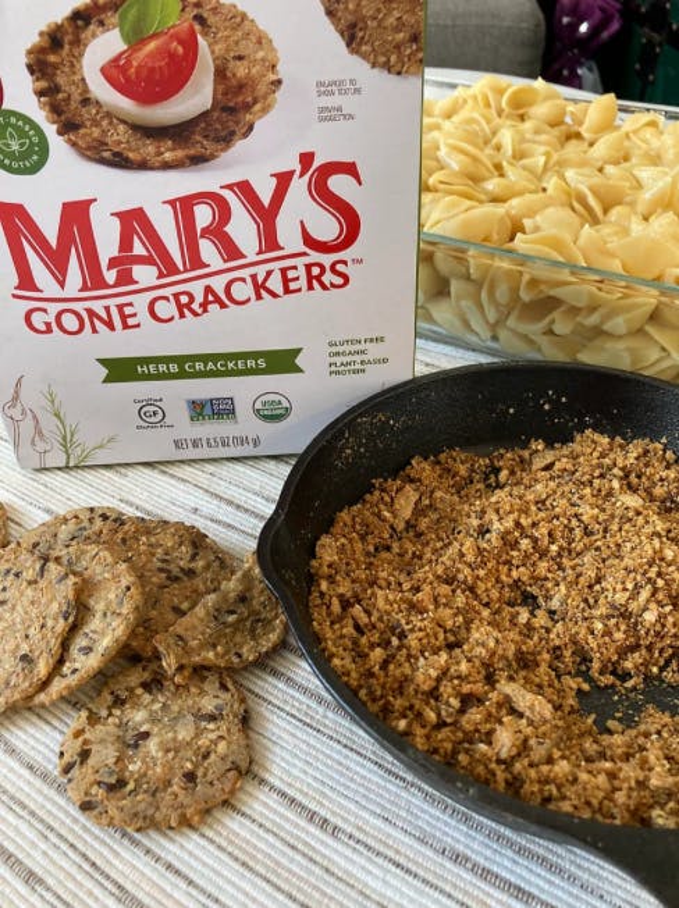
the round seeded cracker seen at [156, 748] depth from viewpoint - 0.294 m
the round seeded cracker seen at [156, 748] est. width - 0.045 m
